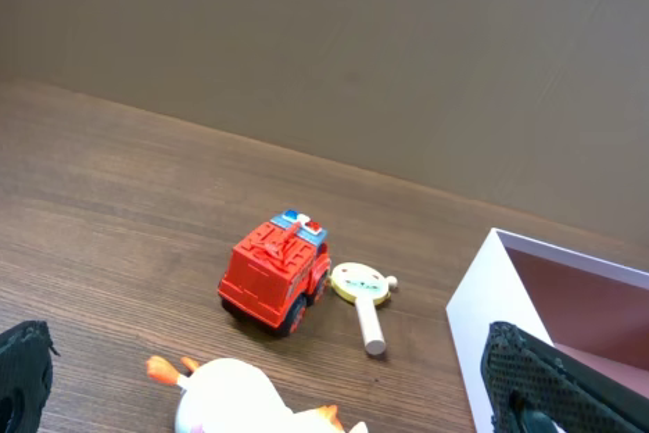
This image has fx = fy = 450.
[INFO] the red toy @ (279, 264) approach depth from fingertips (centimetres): 17.4
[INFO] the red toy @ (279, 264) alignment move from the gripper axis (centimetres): right by 0.6 / down by 10.6
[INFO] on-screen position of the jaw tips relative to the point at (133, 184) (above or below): below
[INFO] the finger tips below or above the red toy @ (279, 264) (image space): below
